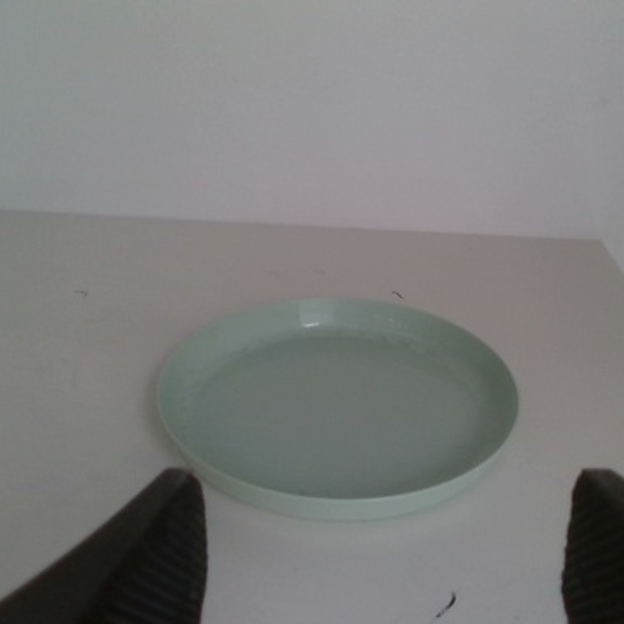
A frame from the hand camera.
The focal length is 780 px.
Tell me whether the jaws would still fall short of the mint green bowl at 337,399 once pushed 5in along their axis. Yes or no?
Yes
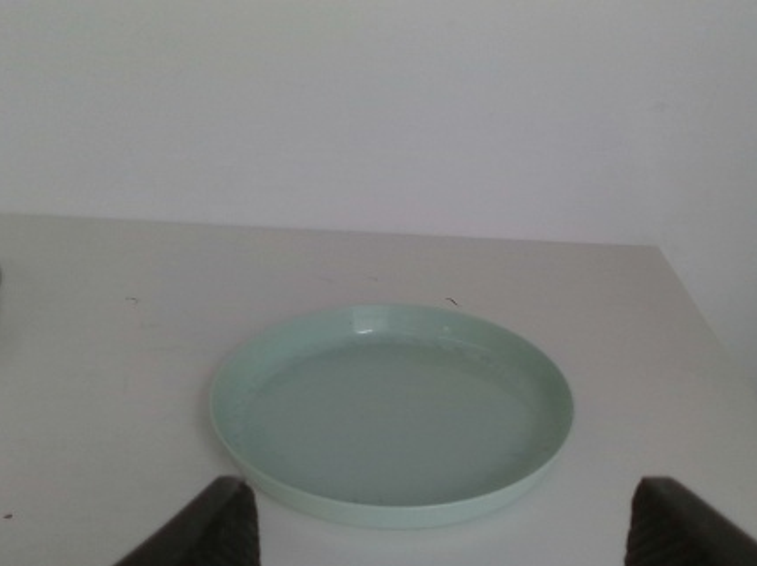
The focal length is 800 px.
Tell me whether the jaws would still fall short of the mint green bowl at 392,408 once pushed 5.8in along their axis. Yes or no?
Yes
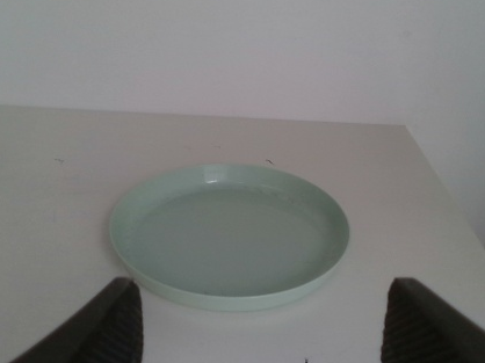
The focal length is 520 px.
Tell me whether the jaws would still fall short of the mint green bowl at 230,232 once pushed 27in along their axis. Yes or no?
No
